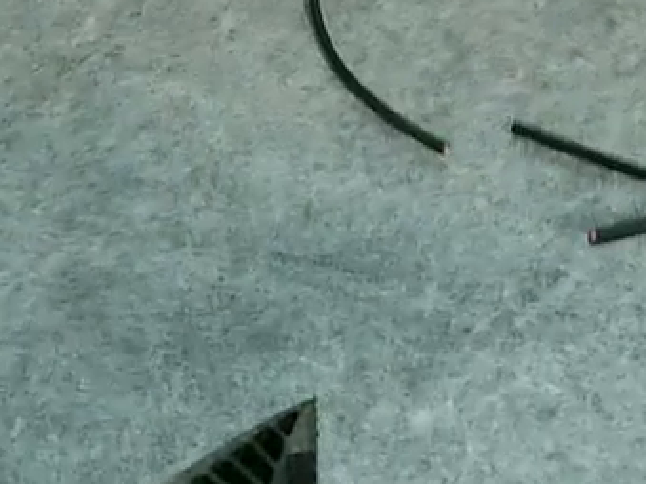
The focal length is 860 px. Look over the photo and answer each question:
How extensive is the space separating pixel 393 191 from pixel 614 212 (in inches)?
2.49

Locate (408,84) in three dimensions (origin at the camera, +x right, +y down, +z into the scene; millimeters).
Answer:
(27, -49, 270)

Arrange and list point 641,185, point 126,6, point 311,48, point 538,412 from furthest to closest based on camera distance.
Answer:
1. point 126,6
2. point 311,48
3. point 641,185
4. point 538,412

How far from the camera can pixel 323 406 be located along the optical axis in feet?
0.766

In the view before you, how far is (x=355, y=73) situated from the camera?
276 mm

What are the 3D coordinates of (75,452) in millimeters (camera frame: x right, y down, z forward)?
(-69, 59, 242)

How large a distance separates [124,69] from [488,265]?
13.9 cm

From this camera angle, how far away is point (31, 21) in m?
0.309

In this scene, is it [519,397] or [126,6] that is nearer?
[519,397]

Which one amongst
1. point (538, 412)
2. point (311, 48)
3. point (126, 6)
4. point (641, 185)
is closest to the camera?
point (538, 412)

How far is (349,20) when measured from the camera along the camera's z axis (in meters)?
0.285

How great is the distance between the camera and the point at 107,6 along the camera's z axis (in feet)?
1.003

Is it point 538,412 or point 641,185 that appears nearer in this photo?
point 538,412

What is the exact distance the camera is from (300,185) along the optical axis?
0.263 metres

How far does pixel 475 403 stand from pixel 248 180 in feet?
0.320

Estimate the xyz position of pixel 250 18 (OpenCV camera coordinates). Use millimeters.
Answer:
(-24, -74, 292)

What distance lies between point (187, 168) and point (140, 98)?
0.033 m

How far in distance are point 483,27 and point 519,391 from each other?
0.117m

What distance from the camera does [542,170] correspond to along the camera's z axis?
0.250 meters

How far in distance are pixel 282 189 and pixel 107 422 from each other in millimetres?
85

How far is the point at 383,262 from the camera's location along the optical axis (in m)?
0.247

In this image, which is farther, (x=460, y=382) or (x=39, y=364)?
(x=39, y=364)

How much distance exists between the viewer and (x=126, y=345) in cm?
25.2
